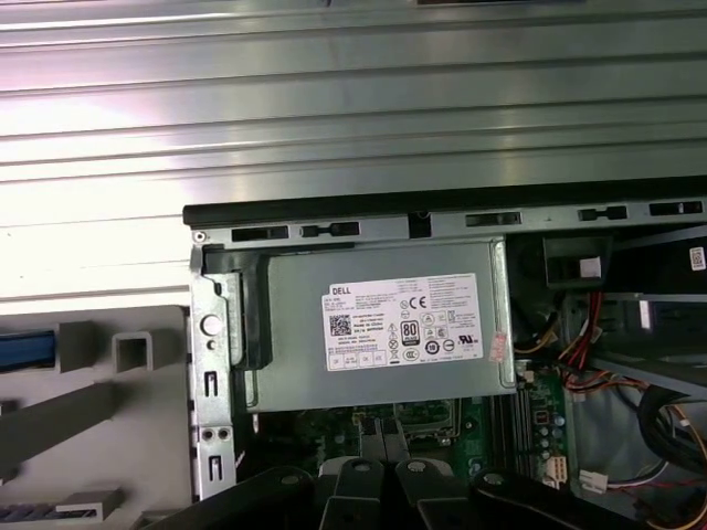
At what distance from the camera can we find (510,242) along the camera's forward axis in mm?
372

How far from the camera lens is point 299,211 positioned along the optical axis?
0.679ft

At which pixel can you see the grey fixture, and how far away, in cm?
(122, 351), 32.8 cm

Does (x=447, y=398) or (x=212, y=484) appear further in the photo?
(x=447, y=398)

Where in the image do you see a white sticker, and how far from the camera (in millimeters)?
[404,322], 216 millimeters

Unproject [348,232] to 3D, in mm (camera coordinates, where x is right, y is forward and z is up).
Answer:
(-2, 208, 18)

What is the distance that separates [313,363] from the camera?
0.21m

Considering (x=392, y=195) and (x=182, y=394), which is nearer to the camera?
(x=392, y=195)

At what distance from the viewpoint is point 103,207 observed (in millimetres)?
375

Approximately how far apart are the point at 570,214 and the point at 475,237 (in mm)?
47

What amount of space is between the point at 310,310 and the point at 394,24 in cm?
30.2

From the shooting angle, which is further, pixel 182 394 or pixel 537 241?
pixel 182 394

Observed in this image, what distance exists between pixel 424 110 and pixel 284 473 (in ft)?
1.14

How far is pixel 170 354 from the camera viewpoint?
0.36 meters

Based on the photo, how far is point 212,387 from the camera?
0.20 m

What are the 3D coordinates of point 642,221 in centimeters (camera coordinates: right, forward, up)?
(14.2, 21.3, 2.4)

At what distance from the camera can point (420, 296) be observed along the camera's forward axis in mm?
217

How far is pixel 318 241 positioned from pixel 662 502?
379 mm

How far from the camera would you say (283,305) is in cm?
21.5
